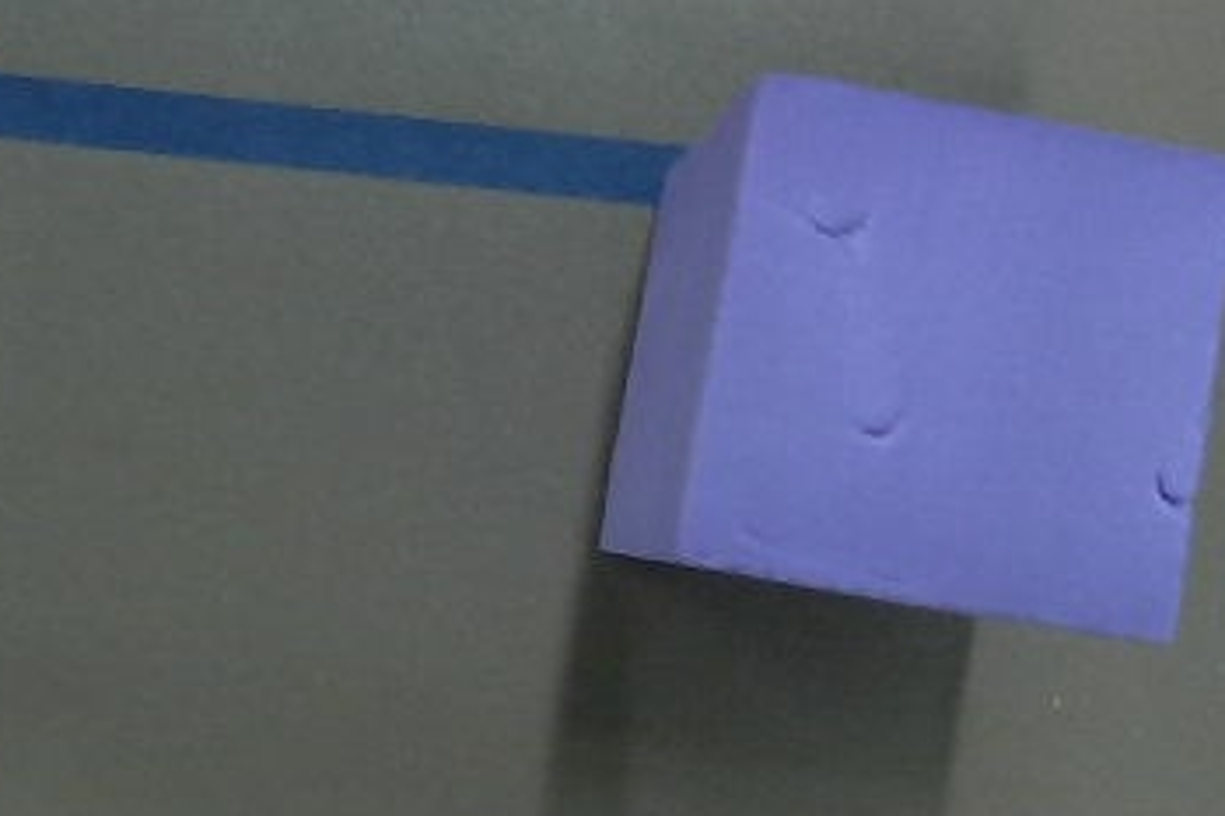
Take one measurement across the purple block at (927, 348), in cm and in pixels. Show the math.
True span ≈ 5.9 cm
Opposite edges: (885, 595), (969, 109)
Apparent span = √((969 − 885)² + (595 − 109)²) = 493 px
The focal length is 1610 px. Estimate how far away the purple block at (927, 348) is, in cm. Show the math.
Distance from the camera = focal length × true span ÷ apparent span = 1610 × 5.9 ÷ 493 = 19.3 cm
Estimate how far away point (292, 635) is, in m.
0.247
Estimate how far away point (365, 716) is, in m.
0.247
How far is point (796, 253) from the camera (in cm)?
19.1
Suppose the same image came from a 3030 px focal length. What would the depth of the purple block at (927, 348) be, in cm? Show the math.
Distance from the camera = focal length × true span ÷ apparent span = 3030 × 5.9 ÷ 493 = 36.3 cm
